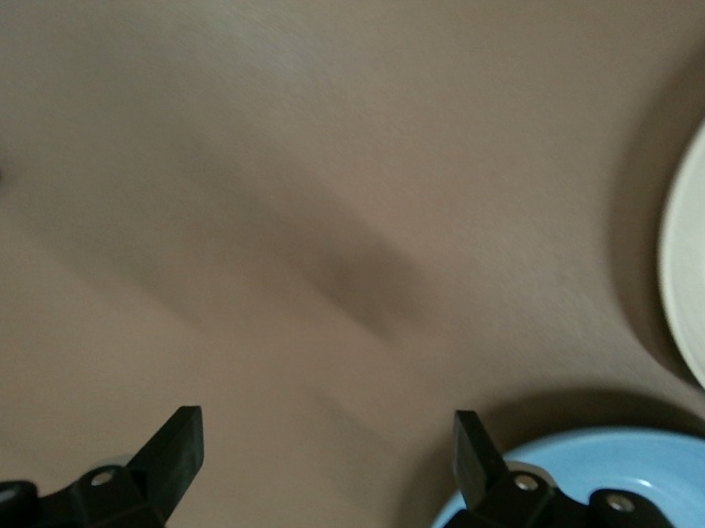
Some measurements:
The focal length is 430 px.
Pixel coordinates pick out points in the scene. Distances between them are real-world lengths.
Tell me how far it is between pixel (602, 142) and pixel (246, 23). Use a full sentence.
As the crow flies, pixel (602, 142) to pixel (246, 23) is 170 mm.
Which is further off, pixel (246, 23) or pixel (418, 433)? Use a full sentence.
Between pixel (418, 433) and pixel (246, 23), the one that lies farther from the camera is pixel (418, 433).
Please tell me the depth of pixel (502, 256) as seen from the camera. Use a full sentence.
The image puts pixel (502, 256) at a depth of 204 mm.
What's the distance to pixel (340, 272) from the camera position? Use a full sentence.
The distance between the lens and pixel (340, 272) is 212 mm.
